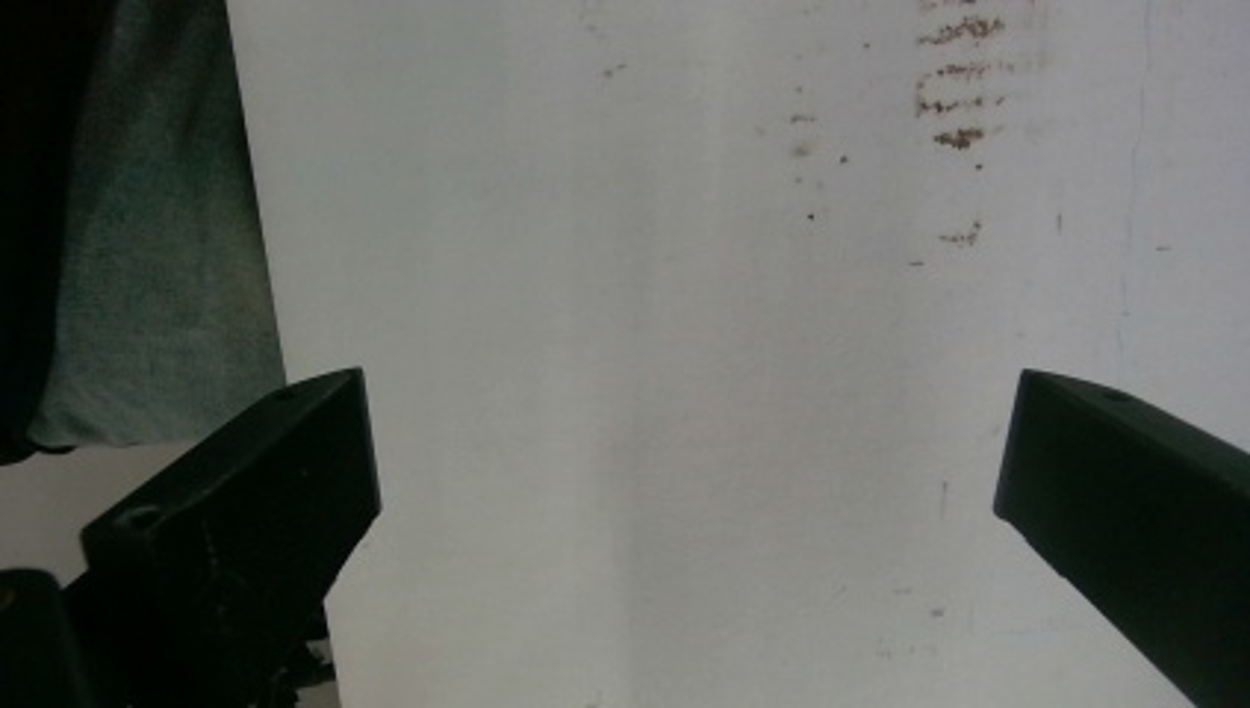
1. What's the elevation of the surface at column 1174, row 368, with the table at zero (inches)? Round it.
Its height is 0 inches.
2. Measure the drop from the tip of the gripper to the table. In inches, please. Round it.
The tips are 4 inches up.
